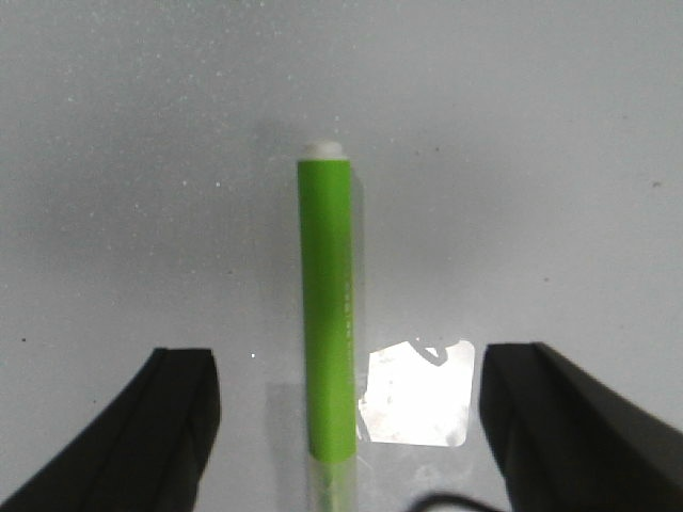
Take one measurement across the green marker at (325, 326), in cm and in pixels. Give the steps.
Real size ~ 1.4 cm
Opposite edges: (304, 327), (352, 326)
Size in pixels = sqrt((352 - 304)**2 + (327 - 326)**2) = 48 px
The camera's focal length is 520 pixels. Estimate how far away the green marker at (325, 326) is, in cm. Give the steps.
Depth = focal length * real size / size in pixels = 520 * 1.4 / 48 = 15.2 cm
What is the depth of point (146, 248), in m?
0.164
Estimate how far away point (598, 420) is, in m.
0.081
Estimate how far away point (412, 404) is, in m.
0.172
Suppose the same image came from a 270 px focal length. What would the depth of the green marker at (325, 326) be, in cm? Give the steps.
Depth = focal length * real size / size in pixels = 270 * 1.4 / 48 = 7.9 cm
